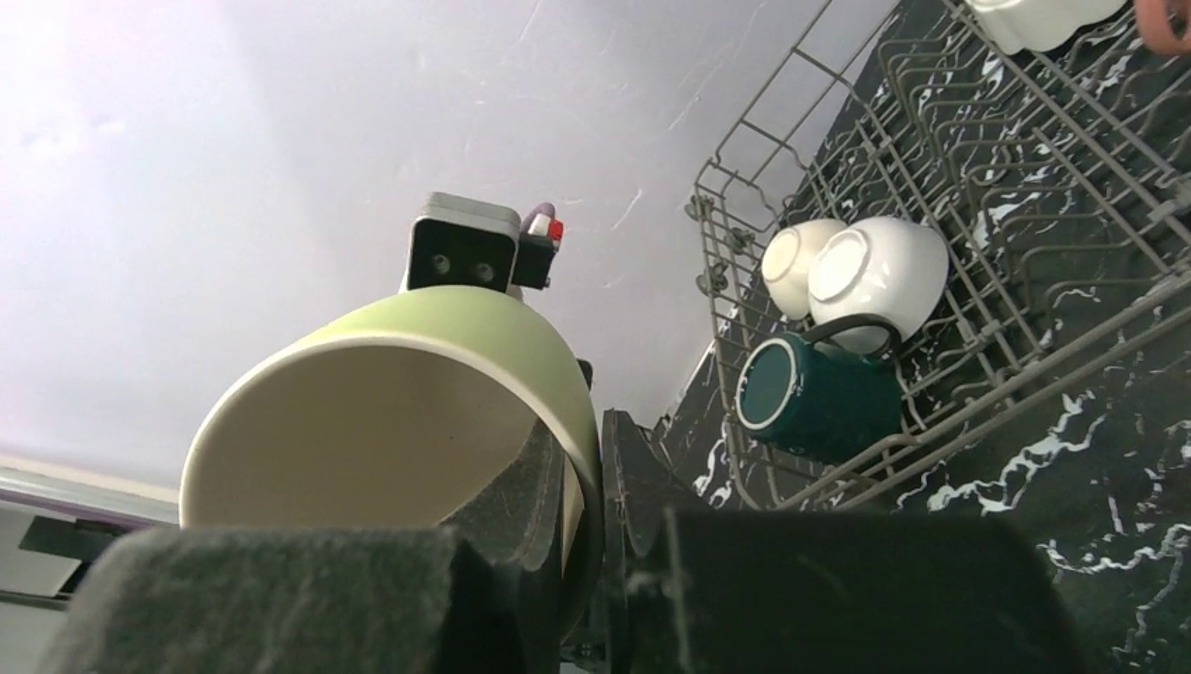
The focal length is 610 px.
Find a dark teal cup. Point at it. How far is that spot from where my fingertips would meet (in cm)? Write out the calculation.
Where the fingertips would meet: at (564, 415), depth ≈ 14.9 cm
Dark teal cup: at (816, 392), depth ≈ 40.9 cm
Ahead = object depth - fingertip depth = 40.9 - 14.9 = 26.0 cm
Right of the fingertips ≈ 15.6 cm
Down from the fingertips ≈ 1.5 cm
Straight-line distance = √(ahead² + right² + down²) = √(26.0² + 15.6² + 1.5²) = 30.4 cm
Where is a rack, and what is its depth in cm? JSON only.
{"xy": [1023, 150], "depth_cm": 42.0}
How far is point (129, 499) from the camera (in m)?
0.746
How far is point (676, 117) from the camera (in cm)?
67.5
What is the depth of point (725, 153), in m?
0.693
